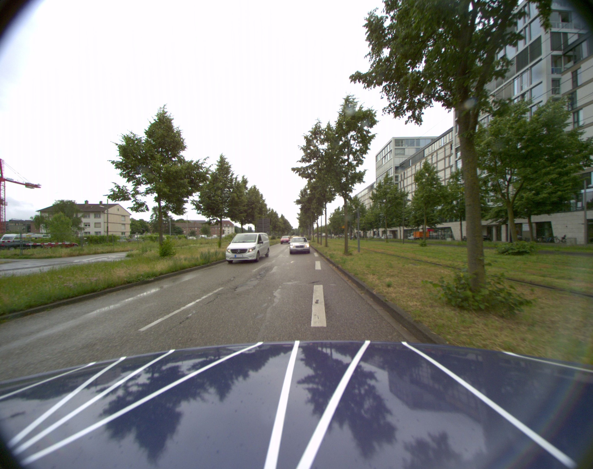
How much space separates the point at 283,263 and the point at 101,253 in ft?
60.6

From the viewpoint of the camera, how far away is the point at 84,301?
215 inches

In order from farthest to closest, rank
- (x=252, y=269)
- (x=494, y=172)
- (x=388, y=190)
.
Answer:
(x=388, y=190)
(x=494, y=172)
(x=252, y=269)

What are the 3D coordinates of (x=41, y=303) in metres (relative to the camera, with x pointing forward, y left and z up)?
(4.83, 5.93, -1.54)

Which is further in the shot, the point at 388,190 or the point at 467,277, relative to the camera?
the point at 388,190

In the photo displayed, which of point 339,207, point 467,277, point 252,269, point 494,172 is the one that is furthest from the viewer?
point 339,207

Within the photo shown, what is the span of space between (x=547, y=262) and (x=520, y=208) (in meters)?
14.8

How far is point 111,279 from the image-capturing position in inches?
254

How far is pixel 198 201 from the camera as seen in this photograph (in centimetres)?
2276

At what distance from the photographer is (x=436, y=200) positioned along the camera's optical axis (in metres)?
21.6

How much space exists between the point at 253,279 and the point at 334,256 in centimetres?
787

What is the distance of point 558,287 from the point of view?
6024 millimetres

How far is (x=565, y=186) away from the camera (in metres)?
20.8

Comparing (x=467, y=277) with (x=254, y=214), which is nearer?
(x=467, y=277)

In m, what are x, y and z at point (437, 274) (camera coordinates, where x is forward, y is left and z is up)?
(8.49, -5.71, -1.52)

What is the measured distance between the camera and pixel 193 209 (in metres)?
23.6

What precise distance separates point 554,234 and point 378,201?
2697 centimetres

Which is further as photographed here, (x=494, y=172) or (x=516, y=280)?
(x=494, y=172)

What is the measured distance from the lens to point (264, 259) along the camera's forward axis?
595 inches

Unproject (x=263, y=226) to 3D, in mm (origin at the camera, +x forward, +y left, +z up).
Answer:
(38369, 6264, 1962)

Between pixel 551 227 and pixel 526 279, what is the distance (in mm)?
40221

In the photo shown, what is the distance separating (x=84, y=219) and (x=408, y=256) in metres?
87.0

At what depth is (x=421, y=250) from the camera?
19.9 m
